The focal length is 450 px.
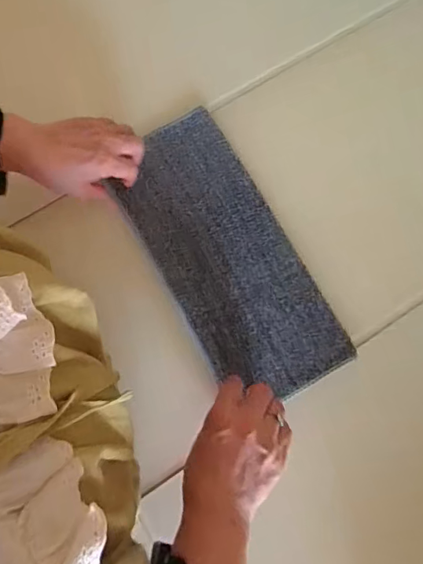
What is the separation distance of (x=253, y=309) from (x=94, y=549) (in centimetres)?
30.9

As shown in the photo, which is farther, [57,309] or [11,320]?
[57,309]

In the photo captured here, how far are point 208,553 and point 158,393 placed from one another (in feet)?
0.61

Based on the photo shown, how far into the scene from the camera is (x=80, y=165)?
0.40 meters

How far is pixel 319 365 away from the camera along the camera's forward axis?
1.641 ft

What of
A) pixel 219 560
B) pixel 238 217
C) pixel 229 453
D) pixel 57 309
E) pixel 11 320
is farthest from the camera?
pixel 238 217

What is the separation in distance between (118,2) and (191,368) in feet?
1.81

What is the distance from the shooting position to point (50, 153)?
1.242 feet

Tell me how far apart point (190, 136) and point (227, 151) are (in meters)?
0.04

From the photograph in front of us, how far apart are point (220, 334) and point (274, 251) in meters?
0.10

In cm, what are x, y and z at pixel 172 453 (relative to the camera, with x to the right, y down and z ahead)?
(-4.3, 16.9, 49.0)

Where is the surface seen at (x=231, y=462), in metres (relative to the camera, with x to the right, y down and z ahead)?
(0.012, 0.139, 0.391)

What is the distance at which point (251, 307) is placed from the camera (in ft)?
1.62

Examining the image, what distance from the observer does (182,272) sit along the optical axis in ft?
1.58

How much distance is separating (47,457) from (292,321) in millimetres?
321

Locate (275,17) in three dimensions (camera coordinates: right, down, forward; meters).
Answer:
(0.114, -0.470, 0.763)

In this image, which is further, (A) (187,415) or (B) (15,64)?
(B) (15,64)

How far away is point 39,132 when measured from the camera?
1.229ft

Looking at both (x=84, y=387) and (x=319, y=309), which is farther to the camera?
(x=319, y=309)

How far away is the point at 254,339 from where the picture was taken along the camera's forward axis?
1.621 feet

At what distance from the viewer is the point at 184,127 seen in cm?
49.3

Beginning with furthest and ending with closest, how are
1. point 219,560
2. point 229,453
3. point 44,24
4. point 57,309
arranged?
point 44,24, point 229,453, point 219,560, point 57,309

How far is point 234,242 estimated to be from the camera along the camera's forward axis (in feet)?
1.61
